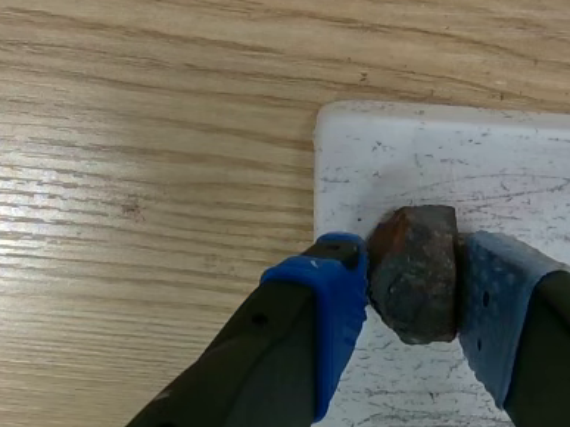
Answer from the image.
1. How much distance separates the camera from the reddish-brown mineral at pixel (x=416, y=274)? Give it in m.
0.124 metres.
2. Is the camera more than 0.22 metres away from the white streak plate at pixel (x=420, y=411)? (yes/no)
no
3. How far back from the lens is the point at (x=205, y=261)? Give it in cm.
13.6 centimetres, roughly.
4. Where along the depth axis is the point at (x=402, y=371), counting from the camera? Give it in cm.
I'd say 12.8 centimetres.
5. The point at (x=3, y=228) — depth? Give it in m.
Somewhere near 0.141 metres.
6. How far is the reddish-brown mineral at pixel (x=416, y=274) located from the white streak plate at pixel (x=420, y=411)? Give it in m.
Approximately 0.035 metres.
